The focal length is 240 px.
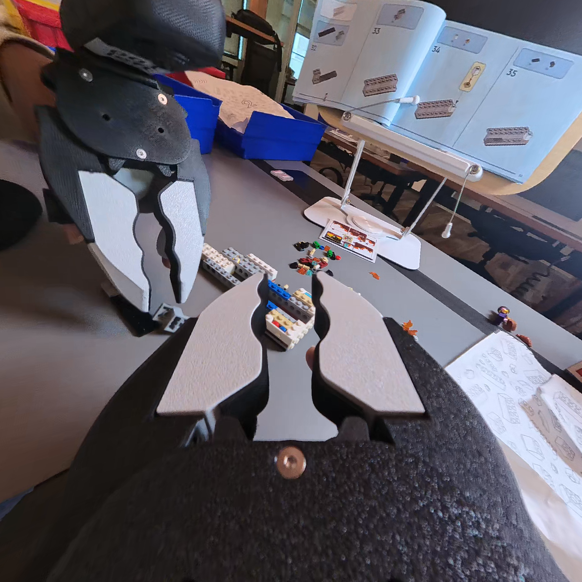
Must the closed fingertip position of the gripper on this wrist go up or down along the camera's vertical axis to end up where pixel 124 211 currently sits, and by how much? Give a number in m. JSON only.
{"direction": "up", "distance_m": 0.043}

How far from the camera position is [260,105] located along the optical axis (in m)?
0.639

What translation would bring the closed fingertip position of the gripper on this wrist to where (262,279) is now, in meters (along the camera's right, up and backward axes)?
(-0.013, -0.003, 0.025)

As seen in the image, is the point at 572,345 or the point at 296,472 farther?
the point at 572,345

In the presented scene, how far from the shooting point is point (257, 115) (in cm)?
52.9

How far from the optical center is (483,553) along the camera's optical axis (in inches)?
1.53

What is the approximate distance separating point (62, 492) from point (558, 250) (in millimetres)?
1836

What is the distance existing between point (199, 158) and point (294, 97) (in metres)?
0.323

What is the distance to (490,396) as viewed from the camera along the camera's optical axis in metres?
0.241

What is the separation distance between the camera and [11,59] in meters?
0.158

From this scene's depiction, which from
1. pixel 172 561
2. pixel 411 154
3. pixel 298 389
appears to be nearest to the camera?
pixel 172 561

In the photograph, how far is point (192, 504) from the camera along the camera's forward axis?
0.144ft

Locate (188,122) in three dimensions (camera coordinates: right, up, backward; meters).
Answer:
(-0.191, 0.314, -0.456)

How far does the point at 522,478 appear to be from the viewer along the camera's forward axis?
0.176 m

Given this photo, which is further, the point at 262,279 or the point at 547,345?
the point at 547,345

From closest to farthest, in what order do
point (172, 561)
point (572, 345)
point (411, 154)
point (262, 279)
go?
point (172, 561) < point (262, 279) < point (411, 154) < point (572, 345)

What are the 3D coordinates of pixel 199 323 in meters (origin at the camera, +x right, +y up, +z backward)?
(-0.034, -0.012, -0.091)

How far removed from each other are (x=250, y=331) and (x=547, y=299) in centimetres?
280.6

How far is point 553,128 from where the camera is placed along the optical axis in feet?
0.930

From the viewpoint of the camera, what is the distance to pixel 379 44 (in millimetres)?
327

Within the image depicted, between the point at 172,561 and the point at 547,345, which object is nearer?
the point at 172,561

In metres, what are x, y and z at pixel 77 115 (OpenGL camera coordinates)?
(-0.117, 0.096, -0.134)

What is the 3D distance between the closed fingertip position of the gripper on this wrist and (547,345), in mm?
441

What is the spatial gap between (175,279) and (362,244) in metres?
0.326

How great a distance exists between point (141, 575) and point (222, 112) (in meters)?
0.713

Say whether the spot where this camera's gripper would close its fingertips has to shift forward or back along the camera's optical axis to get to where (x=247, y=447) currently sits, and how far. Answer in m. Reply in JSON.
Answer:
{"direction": "back", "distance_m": 0.092}

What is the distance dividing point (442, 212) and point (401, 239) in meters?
4.079
